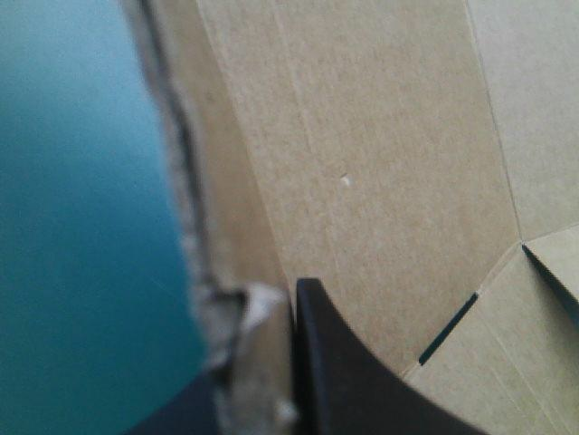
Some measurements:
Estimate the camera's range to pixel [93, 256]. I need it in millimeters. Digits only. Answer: 295
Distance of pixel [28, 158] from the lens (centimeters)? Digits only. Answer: 30.4
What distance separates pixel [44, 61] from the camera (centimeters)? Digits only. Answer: 31.0
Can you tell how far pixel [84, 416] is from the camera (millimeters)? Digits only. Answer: 288
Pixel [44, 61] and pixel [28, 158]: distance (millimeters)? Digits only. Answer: 68
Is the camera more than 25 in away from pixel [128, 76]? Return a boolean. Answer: False
